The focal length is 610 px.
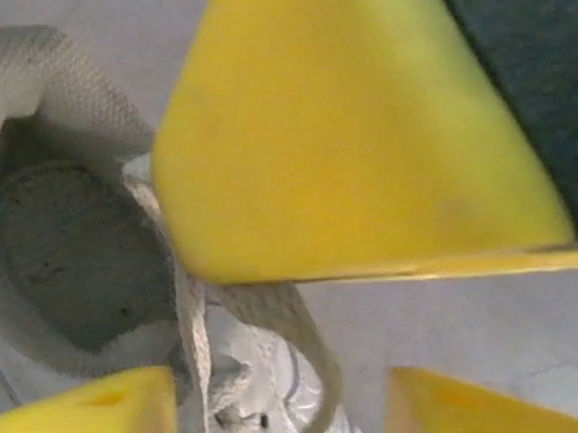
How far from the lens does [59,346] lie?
0.147m

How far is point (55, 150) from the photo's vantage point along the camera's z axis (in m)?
0.199

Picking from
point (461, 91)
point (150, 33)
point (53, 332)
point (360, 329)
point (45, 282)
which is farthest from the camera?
point (150, 33)

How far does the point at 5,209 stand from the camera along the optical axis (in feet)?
0.674

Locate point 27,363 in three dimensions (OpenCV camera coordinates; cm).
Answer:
(-6.1, 3.4, 14.2)

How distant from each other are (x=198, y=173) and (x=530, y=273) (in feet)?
0.865

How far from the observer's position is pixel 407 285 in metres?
0.272

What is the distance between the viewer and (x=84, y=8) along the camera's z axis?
296 millimetres

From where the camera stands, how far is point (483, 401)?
82mm

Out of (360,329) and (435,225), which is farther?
(360,329)

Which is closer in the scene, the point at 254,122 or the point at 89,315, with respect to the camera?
the point at 254,122

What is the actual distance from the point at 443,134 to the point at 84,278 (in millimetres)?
200

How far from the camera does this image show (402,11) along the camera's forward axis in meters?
0.037

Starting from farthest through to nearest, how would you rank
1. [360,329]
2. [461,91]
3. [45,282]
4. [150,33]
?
1. [150,33]
2. [360,329]
3. [45,282]
4. [461,91]

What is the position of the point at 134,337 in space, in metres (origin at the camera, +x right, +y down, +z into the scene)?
(-0.043, 0.033, 0.171)

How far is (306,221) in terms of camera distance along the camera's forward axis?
1.86 inches

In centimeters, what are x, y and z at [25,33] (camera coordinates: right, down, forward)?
(-6.8, -4.7, 15.2)

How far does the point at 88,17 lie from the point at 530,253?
29.8 centimetres

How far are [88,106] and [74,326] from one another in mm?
82

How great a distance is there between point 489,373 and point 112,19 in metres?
0.240

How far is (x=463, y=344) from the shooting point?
0.876 feet

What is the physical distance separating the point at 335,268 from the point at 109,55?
27.0 cm

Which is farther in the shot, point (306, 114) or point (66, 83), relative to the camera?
point (66, 83)
